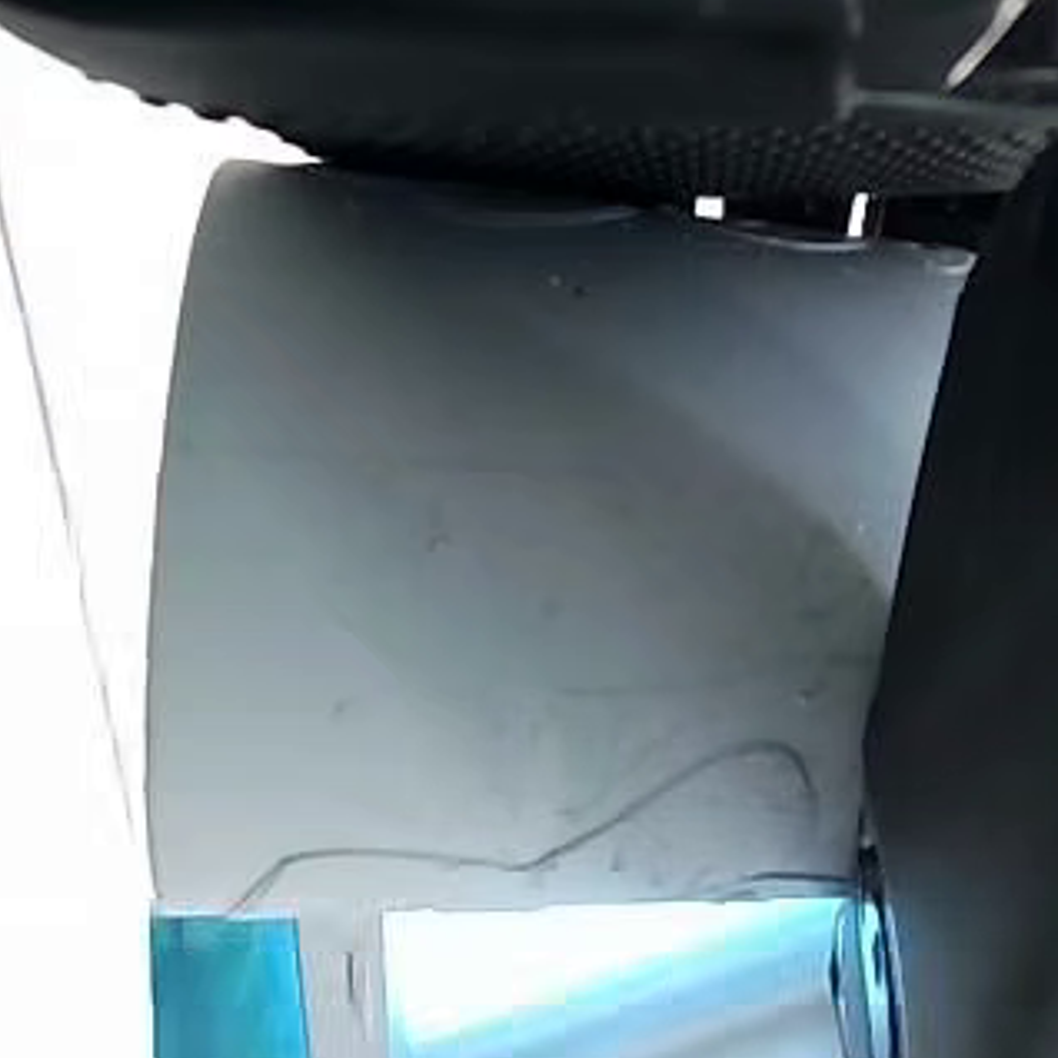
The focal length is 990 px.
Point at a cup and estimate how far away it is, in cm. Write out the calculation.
Pixel: (517, 583)
Endpoints: (491, 905), (583, 209)
Span in the image = sqrt((583 - 491)**2 + (905 - 209)**2) = 702 px
True span ~ 5.6 cm
Distance from the camera = focal length * true span / span in the image = 990 * 5.6 / 702 = 7.9 cm
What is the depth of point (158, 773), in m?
0.07
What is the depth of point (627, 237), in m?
0.08
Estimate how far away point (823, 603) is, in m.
0.08
